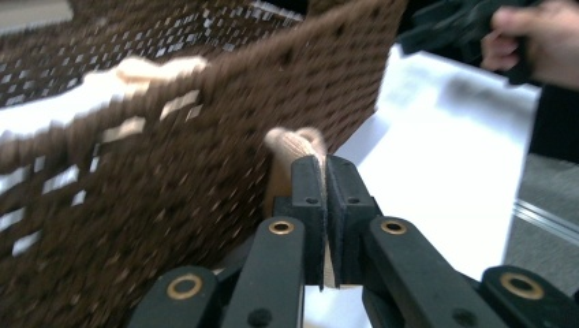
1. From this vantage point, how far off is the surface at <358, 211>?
77 millimetres.
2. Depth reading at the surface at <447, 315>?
47 millimetres.
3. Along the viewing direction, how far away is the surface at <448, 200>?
229 millimetres.
